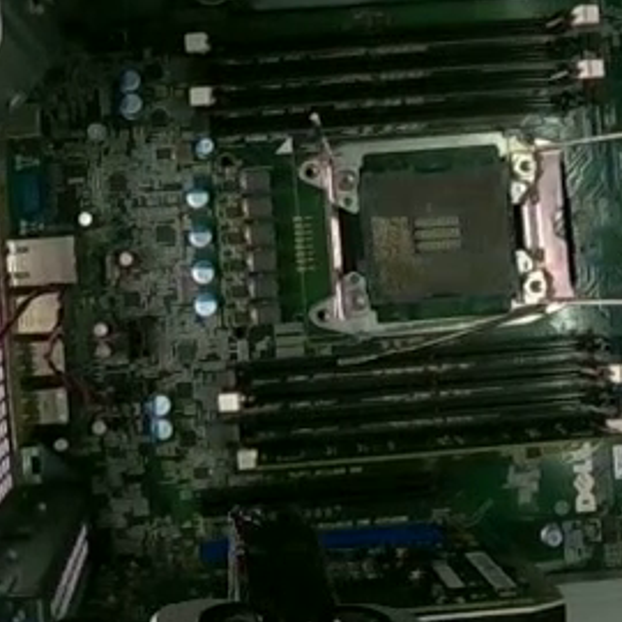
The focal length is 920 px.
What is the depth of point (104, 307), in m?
0.350
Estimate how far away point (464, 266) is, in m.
0.351
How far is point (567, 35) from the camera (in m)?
0.345
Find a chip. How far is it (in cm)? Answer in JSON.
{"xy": [434, 215], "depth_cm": 35.1}
